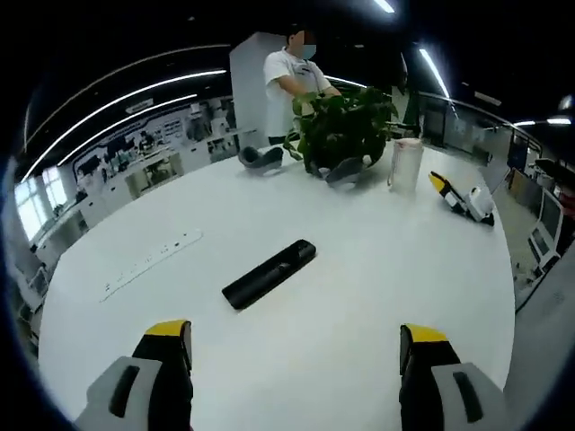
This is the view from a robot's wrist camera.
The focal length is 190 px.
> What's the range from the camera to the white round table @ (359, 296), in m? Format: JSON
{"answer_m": 0.225}
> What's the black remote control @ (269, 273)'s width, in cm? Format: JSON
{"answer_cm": 3.9}
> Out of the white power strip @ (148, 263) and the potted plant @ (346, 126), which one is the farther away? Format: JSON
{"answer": "potted plant"}
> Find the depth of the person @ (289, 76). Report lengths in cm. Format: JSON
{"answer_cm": 85.6}
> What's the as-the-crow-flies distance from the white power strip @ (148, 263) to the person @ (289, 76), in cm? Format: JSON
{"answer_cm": 115.7}
